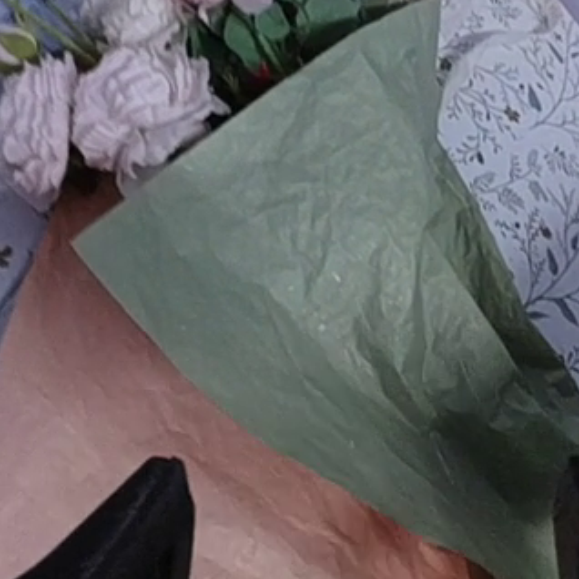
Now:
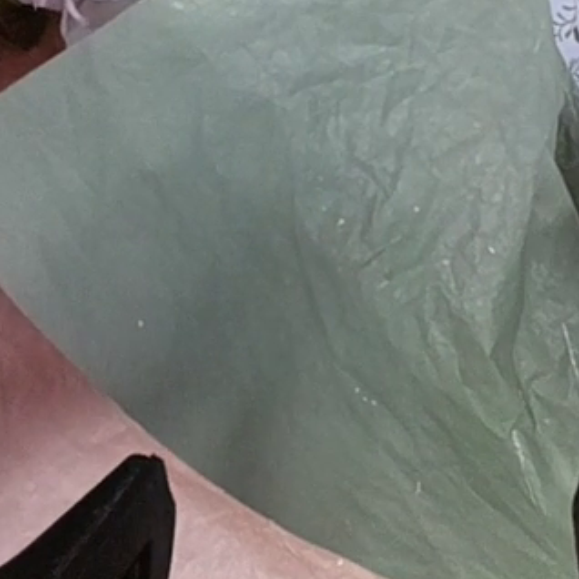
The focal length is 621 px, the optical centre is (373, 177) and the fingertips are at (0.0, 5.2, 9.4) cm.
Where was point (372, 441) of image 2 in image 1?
[318, 414]
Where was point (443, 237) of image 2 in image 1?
[358, 296]
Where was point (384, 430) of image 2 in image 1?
[326, 410]
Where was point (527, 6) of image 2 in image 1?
[402, 147]
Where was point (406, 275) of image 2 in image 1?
[337, 321]
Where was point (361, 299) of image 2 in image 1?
[308, 335]
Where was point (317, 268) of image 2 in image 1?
[279, 315]
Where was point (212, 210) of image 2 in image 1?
[216, 279]
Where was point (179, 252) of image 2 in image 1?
[199, 299]
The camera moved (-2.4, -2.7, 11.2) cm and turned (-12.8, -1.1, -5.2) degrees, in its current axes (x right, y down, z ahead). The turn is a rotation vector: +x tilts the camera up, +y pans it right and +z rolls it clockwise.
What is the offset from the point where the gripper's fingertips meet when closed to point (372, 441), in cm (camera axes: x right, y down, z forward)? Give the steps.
Same point in image 1: (318, 414)
Lens distortion: significant, but it mostly cancels in the depth
With the camera's turn undone = (318, 414) rotated by (12.8, 1.1, 5.2) degrees = (319, 260)
Disparity in y = 260 - 441 = -181 px
Pixels from centre = 260 - 177 = 83 px
Depth = (focal length · move down - pixels from centre · move ahead) / disparity = (621 · (-2.7) - 83 · 11.2) / (-181) = (-1676.7 - 929.6) / (-181) = -2606.3 / (-181) = 14.4 cm
Right of the camera ≈ 0.0 cm
Down from the camera ≈ 6.5 cm
Offset = (right, down, depth) - fingertips = (0.0, 6.5, 14.4) - (0.0, 5.2, 9.4) = (0.0, 1.3, 5.0) cm
Between the fingers? no
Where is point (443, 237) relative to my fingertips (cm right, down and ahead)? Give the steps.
Same point in image 1: (358, 296)
Lens distortion: small
With the camera's turn undone = (358, 296) rotated by (12.8, 1.1, 5.2) degrees = (366, 155)
Disparity in y = 155 - 237 = -82 px
Pixels from centre = 155 - 177 = -22 px
Depth = (focal length · move down - pixels from centre · move ahead) / disparity = (621 · (-2.7) - (-22) · 11.2) / (-82) = (-1676.7 - (-246.4)) / (-82) = -1430.3 / (-82) = 17.4 cm
Right of the camera = (x - centre x) · depth / focal length = (443 - 373) · 17.4 / 621 = 2.0 cm
Down from the camera = (y - centre y) · depth / focal length = (237 - 177) · 17.4 / 621 = 1.7 cm
Offset = (right, down, depth) - fingertips = (2.0, 1.7, 17.4) - (0.0, 5.2, 9.4) = (2.0, -3.5, 8.0) cm
Between the fingers? no
